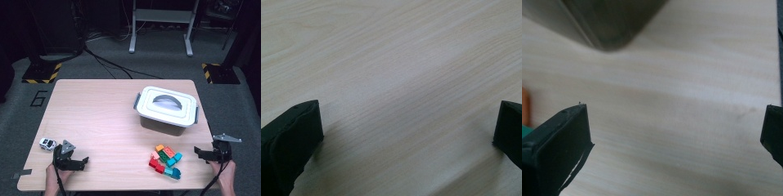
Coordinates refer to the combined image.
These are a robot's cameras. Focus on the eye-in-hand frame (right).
the spot at [690, 157] camera range ... 4.8 inches
the spot at [658, 42] camera range ... 6.9 inches
the spot at [710, 61] camera range ... 6.2 inches
the spot at [698, 180] camera range ... 4.5 inches
the spot at [728, 51] camera range ... 6.3 inches
the spot at [590, 166] camera range ... 5.1 inches
